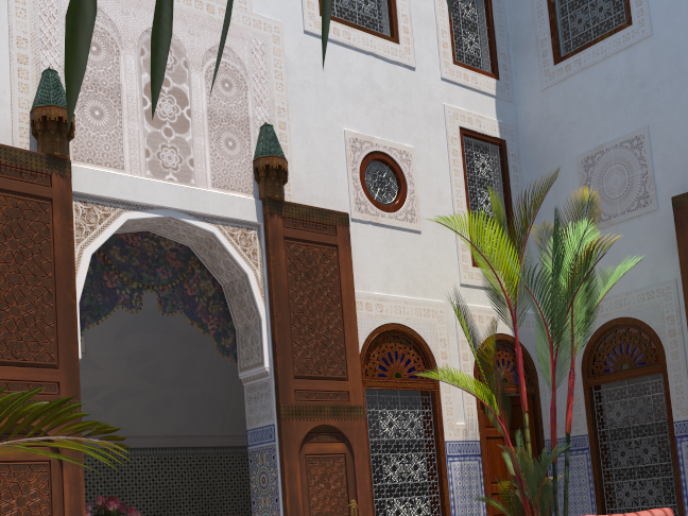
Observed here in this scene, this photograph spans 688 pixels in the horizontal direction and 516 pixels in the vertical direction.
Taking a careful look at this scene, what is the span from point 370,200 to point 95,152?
1741 mm

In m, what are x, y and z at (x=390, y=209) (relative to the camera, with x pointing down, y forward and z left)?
(-0.29, 5.84, -0.29)

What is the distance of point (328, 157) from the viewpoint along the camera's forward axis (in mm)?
5626

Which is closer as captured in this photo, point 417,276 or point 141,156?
point 141,156

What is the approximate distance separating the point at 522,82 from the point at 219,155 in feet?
8.96

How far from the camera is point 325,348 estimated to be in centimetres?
515

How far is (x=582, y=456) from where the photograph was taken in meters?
6.03

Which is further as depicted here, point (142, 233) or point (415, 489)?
point (415, 489)

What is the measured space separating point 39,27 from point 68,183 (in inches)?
30.7

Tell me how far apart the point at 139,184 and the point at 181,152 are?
1.08 ft

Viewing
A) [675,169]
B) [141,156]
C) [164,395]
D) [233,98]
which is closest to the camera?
[141,156]

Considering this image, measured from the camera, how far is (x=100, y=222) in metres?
4.58

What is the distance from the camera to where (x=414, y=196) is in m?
5.99

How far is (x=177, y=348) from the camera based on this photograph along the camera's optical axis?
728 cm

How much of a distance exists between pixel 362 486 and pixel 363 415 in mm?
403

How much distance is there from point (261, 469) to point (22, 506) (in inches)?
54.5

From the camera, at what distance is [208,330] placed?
16.8 feet

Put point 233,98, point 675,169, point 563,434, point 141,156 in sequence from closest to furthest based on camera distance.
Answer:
point 141,156 → point 233,98 → point 675,169 → point 563,434

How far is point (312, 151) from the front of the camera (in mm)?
5562

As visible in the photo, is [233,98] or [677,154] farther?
[677,154]

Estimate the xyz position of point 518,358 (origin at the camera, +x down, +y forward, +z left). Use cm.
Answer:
(57, 527, -100)

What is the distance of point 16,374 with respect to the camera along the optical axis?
403 centimetres

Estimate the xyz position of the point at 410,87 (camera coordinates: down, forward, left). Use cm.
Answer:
(-109, 624, -43)
